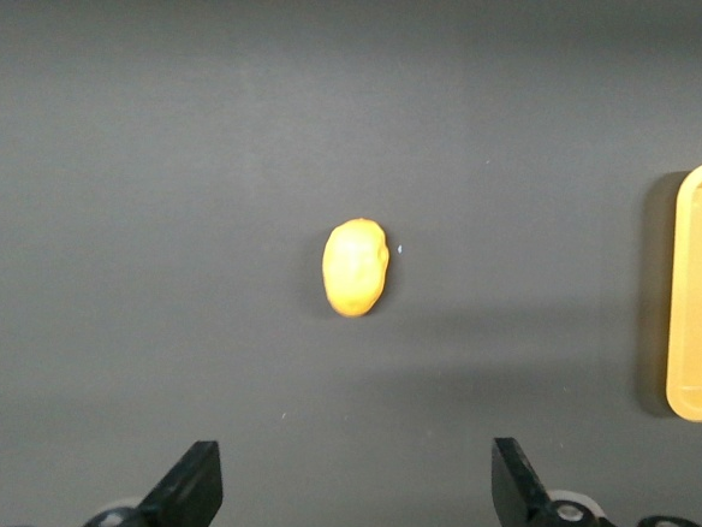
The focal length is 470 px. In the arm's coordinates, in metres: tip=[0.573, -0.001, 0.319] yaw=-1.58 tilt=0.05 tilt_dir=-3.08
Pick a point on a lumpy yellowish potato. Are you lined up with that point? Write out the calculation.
Lumpy yellowish potato: pixel (355, 259)
Where the gripper would land: (376, 310)
Error right in the image ≈ -0.017 m
Error up in the image ≈ 0.057 m
Image right, in the arm's axes = (cos(yaw), sin(yaw)) = (cos(-1.58), sin(-1.58)) = (-0.009, -1.000)
Image up, in the arm's axes = (-sin(yaw), cos(yaw)) = (1.000, -0.009)
Move = error right × image right + error up × image up = -0.017 × (-0.009, -1.000) + 0.057 × (1.000, -0.009) = (0.057, 0.016) m
Target = tip + move = (0.573, -0.001) + (0.057, 0.016) = (0.630, 0.015) m
Length of the move = √(0.057² + 0.016²) = 0.059 m
Lined up (within 0.02 m)? 0.059 ≥ 0.02, so no
